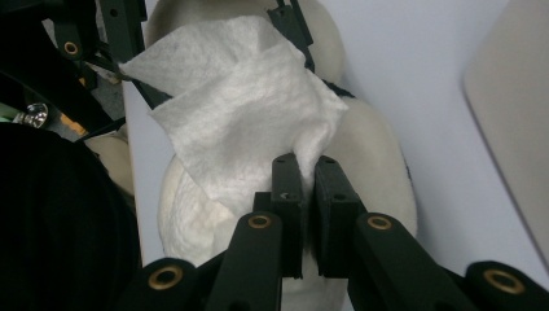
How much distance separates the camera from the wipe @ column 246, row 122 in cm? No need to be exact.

10 centimeters

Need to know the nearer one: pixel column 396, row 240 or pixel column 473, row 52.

Pixel column 396, row 240

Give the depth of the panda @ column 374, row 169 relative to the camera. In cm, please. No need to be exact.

12 centimeters

